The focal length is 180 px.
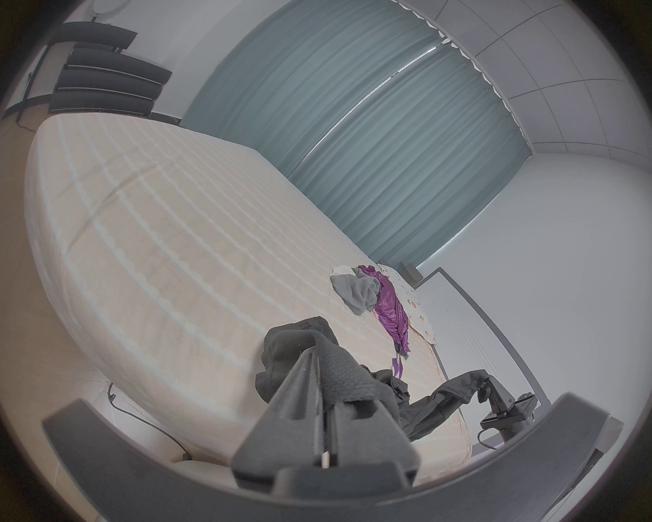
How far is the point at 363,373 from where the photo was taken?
72 mm

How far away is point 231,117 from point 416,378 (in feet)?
8.433

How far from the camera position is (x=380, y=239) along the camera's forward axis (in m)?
1.823

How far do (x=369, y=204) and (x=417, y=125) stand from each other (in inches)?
37.21

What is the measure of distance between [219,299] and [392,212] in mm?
1759

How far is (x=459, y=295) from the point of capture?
1.166m

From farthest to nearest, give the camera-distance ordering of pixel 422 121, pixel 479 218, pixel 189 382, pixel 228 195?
pixel 479 218
pixel 422 121
pixel 228 195
pixel 189 382

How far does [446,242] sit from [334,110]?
180.0 cm

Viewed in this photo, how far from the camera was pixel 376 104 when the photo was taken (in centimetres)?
127.5

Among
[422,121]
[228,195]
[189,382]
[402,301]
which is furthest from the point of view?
[422,121]

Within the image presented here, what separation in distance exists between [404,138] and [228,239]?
1.788 metres

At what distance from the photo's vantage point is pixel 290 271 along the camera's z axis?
490 millimetres

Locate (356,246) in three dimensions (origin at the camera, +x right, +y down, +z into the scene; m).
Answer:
(0.261, -0.120, 1.487)

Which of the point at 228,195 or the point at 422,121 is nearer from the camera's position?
the point at 228,195

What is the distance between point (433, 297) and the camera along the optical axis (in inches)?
53.53

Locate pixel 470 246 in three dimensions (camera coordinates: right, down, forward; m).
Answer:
(1.402, -0.140, 1.408)

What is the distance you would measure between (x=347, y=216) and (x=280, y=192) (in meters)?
0.939

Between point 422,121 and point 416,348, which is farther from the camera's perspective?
point 422,121

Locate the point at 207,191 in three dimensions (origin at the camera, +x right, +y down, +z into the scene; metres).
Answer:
(-0.342, -0.202, 0.431)

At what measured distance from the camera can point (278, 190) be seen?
3.120ft

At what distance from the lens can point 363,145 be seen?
57.44 inches

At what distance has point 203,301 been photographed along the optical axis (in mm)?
245

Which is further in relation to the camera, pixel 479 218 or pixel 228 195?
pixel 479 218
